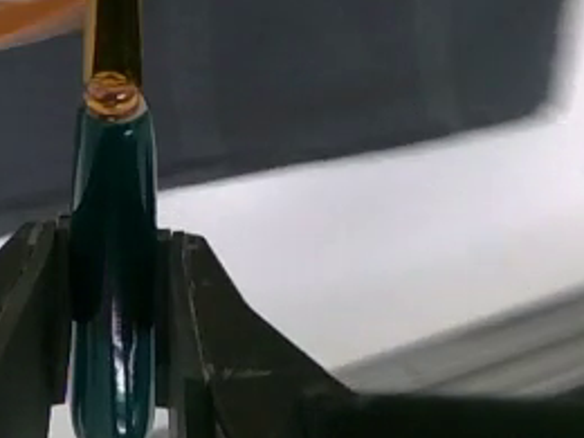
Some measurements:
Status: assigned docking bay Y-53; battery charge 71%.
What is the distance between the slender gold utensil at x=115, y=167 and pixel x=320, y=124, measured point to point (m)?
0.210m

Distance of pixel x=275, y=68 from the lens (m)?
0.312m

Checking: how far is the slender gold utensil at x=115, y=167 from my camera right now (m)?
0.127m

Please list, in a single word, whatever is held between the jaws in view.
Handle

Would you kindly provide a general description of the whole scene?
A gripper with dark jaws holds a slender object that has a glossy dark green handle and a gold-coloured upper part. Behind it are a blurred dark grey panel and a white surface, with part of something orange at the upper left.

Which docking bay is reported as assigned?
Docking bay Y-53.

